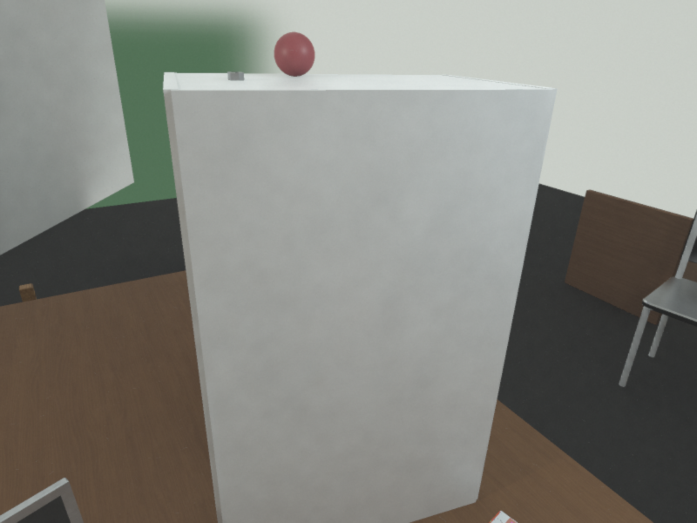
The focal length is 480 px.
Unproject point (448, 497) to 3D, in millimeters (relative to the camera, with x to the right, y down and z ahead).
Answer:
(133, 314, 638)

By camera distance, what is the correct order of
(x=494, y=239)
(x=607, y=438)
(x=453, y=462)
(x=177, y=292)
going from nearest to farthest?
(x=494, y=239) < (x=453, y=462) < (x=177, y=292) < (x=607, y=438)

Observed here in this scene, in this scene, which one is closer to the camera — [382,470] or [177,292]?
[382,470]

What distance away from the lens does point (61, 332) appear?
1.017 m

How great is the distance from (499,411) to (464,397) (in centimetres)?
30.4

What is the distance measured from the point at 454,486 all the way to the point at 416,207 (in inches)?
15.93

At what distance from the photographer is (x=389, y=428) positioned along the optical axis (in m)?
0.548

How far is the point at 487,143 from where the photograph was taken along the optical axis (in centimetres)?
44.0

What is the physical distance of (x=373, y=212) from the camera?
1.411 feet

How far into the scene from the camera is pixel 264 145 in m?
0.375

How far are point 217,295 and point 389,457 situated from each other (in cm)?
30.3

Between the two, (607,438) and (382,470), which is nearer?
(382,470)

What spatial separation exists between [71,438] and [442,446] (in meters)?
0.574

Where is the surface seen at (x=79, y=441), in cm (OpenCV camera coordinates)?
(-41.8, 28.0, 74.5)

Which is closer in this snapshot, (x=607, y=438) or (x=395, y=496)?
(x=395, y=496)

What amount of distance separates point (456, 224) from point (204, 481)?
516 millimetres

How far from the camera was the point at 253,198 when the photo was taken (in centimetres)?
38.9

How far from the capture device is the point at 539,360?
2.473 m

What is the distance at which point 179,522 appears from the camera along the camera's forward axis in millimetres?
624

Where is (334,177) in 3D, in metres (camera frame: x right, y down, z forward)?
(-0.012, -0.071, 0.404)

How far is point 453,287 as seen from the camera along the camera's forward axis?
49.6 cm

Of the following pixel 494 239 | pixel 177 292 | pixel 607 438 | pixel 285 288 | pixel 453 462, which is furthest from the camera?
pixel 607 438

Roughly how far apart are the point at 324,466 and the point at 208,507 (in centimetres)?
21.8
